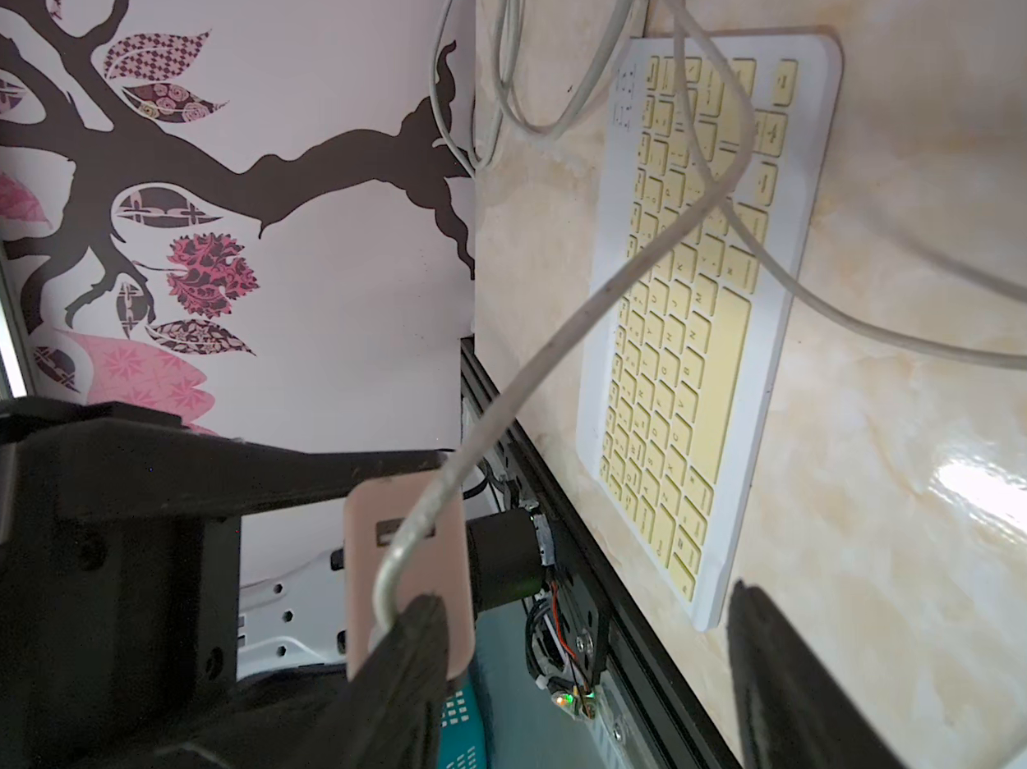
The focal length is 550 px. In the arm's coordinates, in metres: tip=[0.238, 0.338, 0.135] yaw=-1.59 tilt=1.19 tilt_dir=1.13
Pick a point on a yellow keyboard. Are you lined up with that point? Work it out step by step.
Yellow keyboard: at (679, 363)
Spot straight below the gripper: (1010, 507)
Offset right in the image: about -0.142 m
Offset up in the image: about 0.014 m
Image right, in the arm's axes = (cos(yaw), sin(yaw)) = (cos(-1.59), sin(-1.59)) = (-0.019, -1.000)
Image up, in the arm's axes = (-sin(yaw), cos(yaw)) = (1.000, -0.019)
Move = offset right * image right + offset up * image up = -0.142 * (-0.019, -1.000) + 0.014 * (1.000, -0.019) = (0.017, 0.142) m
New position = tip + move = (0.238, 0.338) + (0.017, 0.142) = (0.255, 0.480) m
Distance to move = sqrt(0.017^2 + 0.142^2) = 0.143 m
Lined up (within 0.02 m)? 0.143 >= 0.02, so no
